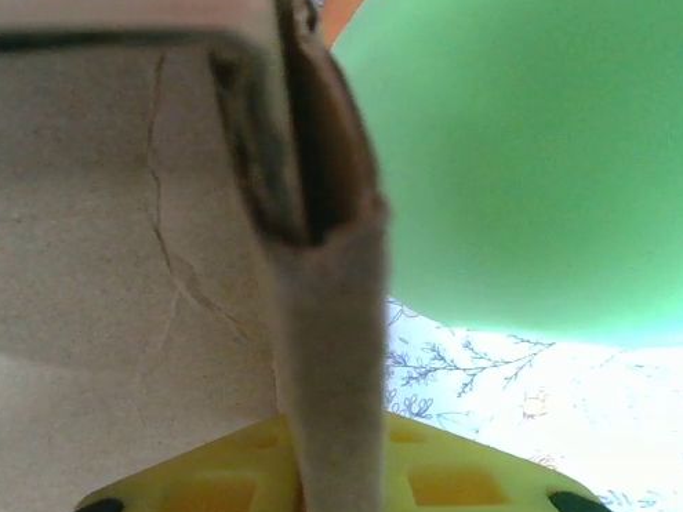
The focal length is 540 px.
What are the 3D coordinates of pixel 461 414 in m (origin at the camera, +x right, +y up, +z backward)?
(0.066, -0.088, -0.304)

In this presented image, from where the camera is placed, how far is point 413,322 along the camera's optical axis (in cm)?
29.9

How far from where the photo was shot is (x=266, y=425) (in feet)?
0.278

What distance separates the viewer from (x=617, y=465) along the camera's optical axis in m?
0.324

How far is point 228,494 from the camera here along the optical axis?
72 mm

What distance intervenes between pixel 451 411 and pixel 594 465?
95 mm

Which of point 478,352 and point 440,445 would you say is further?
point 478,352

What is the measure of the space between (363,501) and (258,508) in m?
0.012

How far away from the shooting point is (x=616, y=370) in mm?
326

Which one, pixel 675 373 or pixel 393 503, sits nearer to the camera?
pixel 393 503

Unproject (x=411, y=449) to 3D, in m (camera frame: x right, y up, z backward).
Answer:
(0.010, -0.027, -0.077)

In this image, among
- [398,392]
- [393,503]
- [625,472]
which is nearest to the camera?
[393,503]

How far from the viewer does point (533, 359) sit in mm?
314

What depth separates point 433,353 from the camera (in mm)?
301

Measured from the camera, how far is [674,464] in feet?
1.092

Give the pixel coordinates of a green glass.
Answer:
(571, 108)
